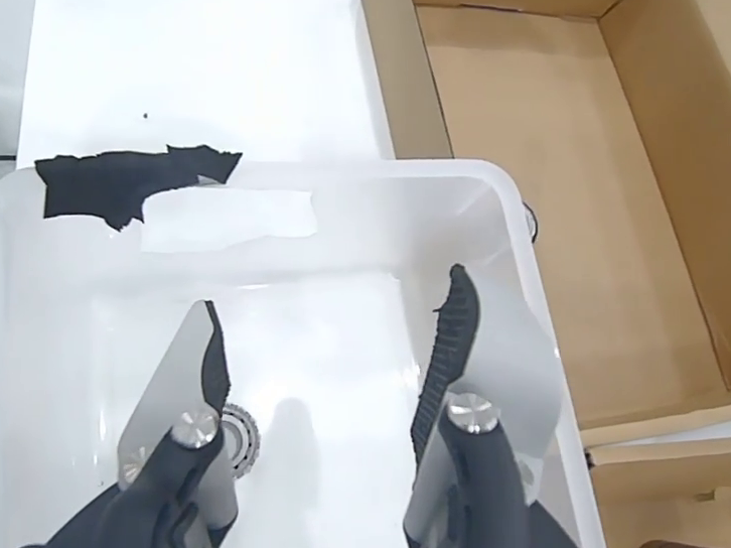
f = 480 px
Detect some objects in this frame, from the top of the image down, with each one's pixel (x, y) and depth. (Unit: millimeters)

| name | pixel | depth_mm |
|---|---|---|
| black tape | [114, 187] | 167 |
| metal gear | [242, 441] | 230 |

